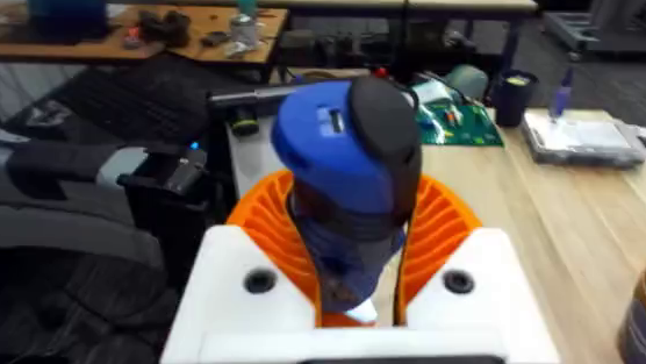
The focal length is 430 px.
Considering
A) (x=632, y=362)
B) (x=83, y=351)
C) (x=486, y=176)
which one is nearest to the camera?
(x=632, y=362)

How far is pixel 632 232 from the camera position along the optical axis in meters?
0.705

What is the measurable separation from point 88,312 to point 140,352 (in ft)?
0.916

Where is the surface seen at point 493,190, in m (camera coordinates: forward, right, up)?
(0.795, 0.326, -0.016)

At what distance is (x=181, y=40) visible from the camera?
4.284 feet

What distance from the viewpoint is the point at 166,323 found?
158.8 cm

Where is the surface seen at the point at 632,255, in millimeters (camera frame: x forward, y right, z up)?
(664, 503, -119)

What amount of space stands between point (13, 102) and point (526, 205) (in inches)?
63.33

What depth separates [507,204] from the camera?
2.516 feet

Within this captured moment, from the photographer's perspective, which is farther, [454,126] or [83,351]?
[83,351]

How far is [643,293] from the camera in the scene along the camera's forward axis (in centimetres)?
48.1

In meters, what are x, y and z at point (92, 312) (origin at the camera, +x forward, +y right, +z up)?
(1.590, -0.825, -0.467)

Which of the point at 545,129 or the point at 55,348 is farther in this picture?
the point at 55,348

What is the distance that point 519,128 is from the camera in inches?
38.26

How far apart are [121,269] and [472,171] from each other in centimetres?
150.9

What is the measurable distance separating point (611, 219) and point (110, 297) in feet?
5.417

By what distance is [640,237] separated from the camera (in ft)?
2.282

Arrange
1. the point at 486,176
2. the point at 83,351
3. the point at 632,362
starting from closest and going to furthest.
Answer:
the point at 632,362 → the point at 486,176 → the point at 83,351

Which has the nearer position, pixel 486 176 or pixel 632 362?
pixel 632 362

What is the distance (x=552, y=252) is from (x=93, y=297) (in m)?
1.611

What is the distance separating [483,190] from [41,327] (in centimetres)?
153.0

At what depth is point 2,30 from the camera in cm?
139.3

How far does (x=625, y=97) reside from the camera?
9.047ft
